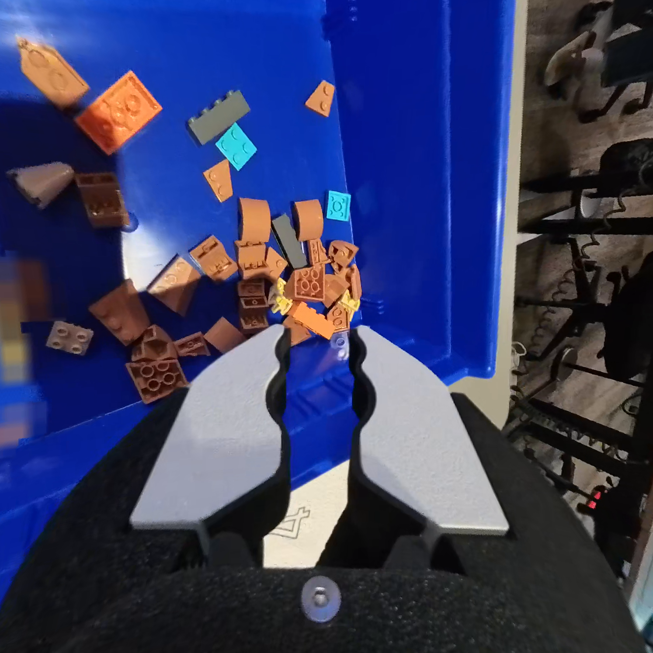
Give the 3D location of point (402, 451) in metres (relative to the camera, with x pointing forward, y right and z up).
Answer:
(0.076, 0.017, -0.028)

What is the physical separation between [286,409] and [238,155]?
13.4cm

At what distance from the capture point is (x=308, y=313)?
221mm

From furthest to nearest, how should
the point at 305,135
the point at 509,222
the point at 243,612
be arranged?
the point at 509,222 > the point at 305,135 > the point at 243,612

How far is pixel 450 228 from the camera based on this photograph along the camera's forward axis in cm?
18.3

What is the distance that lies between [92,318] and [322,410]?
122 mm

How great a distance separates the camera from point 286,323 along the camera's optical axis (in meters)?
0.225

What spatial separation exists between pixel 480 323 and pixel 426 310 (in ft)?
0.110

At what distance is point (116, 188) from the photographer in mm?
162

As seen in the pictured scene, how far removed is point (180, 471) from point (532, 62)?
1.948m

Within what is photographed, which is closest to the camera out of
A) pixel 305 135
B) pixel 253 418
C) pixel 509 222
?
pixel 253 418

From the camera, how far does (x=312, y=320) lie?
22.3 cm

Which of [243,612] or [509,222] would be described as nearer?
[243,612]

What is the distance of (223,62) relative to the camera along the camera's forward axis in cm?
18.3

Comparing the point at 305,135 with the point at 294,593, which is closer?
the point at 294,593

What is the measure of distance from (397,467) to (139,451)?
55mm

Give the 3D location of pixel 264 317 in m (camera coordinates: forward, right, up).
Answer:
(0.217, -0.038, 0.004)

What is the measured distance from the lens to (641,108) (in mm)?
1927

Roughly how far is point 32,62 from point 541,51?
6.295 feet

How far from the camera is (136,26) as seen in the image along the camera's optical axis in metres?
0.162

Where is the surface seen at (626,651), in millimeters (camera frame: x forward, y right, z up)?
(46, 42, -45)

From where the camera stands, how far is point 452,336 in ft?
0.661
